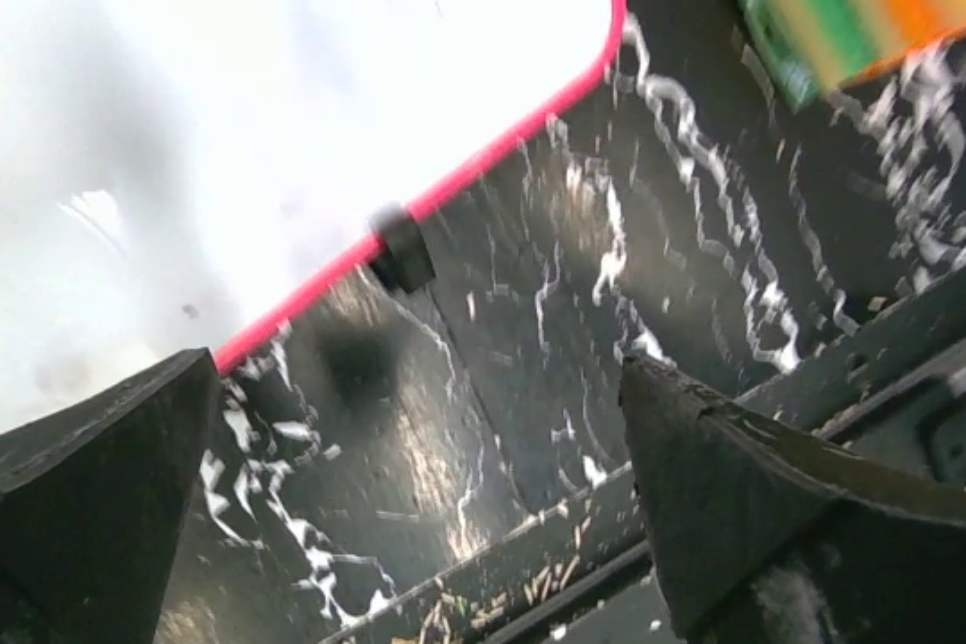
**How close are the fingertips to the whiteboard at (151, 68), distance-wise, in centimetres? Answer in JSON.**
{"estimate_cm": 9.3}

